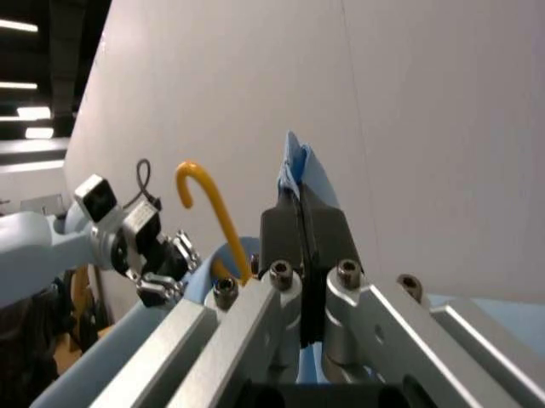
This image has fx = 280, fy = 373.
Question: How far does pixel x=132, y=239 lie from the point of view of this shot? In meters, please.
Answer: about 0.398 m

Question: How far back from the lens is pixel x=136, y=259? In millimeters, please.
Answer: about 407 mm

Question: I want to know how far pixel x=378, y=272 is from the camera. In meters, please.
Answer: about 0.641 m

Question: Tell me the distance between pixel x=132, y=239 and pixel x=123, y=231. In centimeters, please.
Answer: about 3.0 cm

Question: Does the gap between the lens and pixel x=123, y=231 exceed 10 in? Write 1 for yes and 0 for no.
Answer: 1

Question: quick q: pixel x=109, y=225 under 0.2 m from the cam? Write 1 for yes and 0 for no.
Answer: 0

